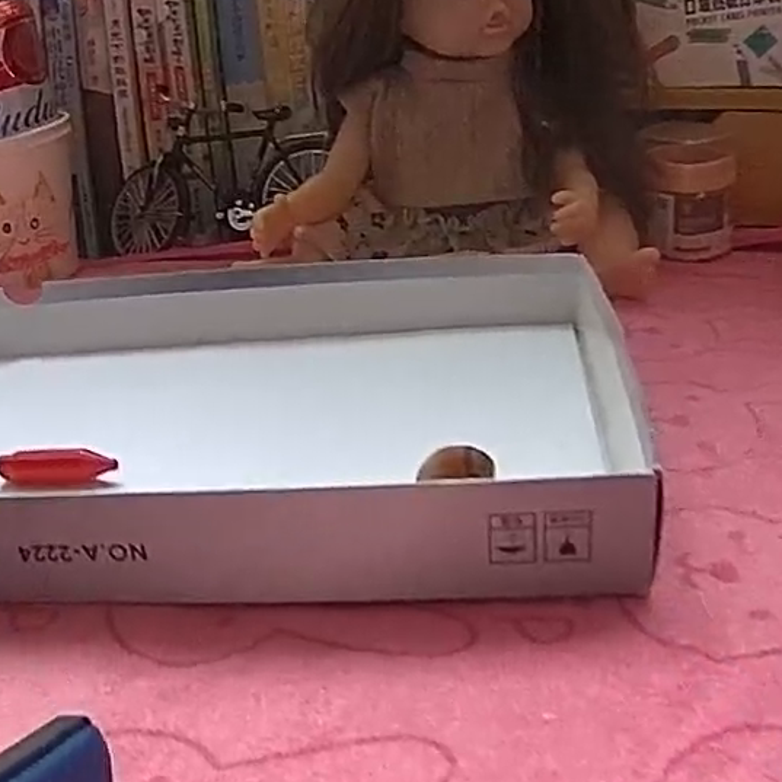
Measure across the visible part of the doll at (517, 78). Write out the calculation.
Physical size ≈ 17.5 cm
Edges: (311, 55), (638, 92)
Size in the image = √((638 - 311)² + (92 - 55)²) = 329 px
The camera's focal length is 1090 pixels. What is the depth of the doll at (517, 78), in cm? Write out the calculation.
Distance = focal length × physical size / size in the image = 1090 × 17.5 / 329 = 58.0 cm
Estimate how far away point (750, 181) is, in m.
0.608
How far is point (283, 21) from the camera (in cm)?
64.9
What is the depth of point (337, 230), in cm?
56.6
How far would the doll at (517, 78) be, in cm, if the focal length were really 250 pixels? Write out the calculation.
Distance = focal length × physical size / size in the image = 250 × 17.5 / 329 = 13.3 cm
